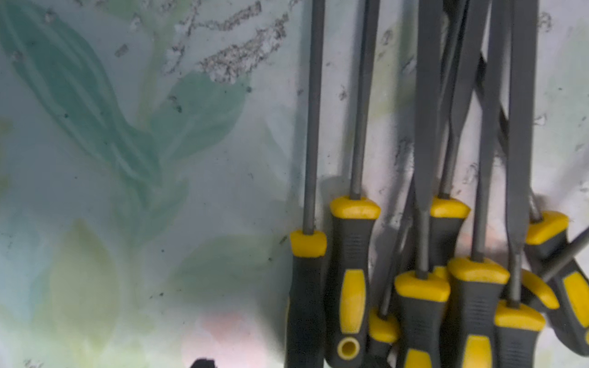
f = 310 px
What depth would a depth sensor at the camera report for the surface at x=569, y=57? No need to be exact. -> 11 cm
How much distance separates the camera from the surface at x=464, y=367? No need to be exact. -> 10 cm
How far is the surface at x=291, y=132 from me, looking through this camera? No need to be exact. -> 10 cm
What's the camera's distance to the surface at x=507, y=292? No need to be exact. -> 11 cm
From the viewpoint of this shot, is the surface at x=477, y=73 under 20 cm away? Write 1 for yes and 0 for no. -> 1
Using depth, how far is the surface at x=291, y=132 from the surface at x=477, y=73? No need to be exact. -> 7 cm
What's the camera's distance to the surface at x=426, y=190? No need to be exact. -> 10 cm
distance from camera to the surface at x=71, y=323? No need to be exact. -> 11 cm
